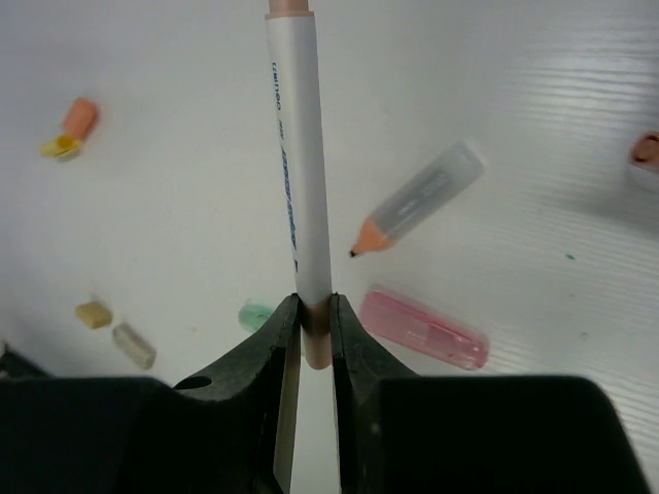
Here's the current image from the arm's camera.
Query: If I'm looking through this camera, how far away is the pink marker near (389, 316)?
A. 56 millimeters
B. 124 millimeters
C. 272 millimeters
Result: C
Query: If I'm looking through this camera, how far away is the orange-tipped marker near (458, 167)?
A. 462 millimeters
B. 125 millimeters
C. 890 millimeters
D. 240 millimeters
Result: D
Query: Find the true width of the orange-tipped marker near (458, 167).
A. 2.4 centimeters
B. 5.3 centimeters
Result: A
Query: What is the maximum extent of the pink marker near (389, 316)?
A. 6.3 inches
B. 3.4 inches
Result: B
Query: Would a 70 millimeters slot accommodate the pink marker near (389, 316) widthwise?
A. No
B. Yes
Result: B
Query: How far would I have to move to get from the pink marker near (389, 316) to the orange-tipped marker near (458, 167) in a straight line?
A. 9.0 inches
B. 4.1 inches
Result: B
